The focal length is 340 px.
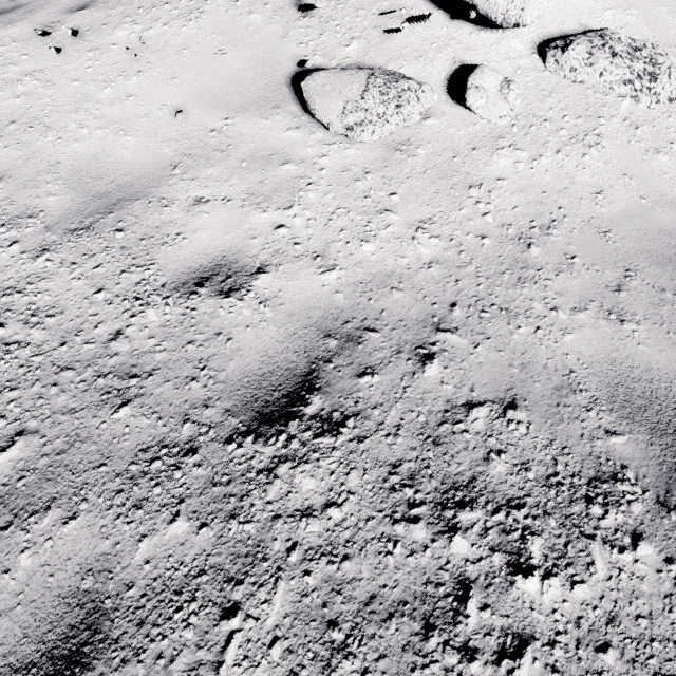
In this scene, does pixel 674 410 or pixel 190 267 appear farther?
pixel 190 267

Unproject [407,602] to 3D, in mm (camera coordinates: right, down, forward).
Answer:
(285, 1089, 1391)

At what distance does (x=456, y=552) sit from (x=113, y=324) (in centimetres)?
234

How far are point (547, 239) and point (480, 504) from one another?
2033 mm

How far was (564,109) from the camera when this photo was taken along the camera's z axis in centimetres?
296

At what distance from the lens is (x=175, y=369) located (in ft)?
6.66

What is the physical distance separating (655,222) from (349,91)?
2.68 meters

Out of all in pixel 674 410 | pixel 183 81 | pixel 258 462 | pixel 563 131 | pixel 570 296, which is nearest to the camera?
pixel 258 462

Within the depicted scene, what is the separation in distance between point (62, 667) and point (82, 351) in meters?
1.53

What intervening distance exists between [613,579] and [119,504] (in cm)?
223

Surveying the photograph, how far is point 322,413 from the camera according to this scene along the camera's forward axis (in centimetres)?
185

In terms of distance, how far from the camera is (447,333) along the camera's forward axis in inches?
83.3

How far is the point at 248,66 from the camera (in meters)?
3.33

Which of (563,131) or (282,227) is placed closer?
(282,227)

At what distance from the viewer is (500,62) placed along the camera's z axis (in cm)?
316

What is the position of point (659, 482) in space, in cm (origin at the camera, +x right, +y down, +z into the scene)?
(155, 70, 163)

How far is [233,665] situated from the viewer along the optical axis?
1300 millimetres

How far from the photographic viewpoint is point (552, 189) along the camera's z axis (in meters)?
2.73

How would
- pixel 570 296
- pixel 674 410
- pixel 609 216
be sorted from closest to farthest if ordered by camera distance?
pixel 674 410 → pixel 570 296 → pixel 609 216

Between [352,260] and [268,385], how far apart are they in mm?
1095

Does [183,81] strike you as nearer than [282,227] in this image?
No

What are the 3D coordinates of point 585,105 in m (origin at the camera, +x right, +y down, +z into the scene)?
(2.17, -2.04, 2.96)

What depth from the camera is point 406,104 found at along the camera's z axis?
283cm
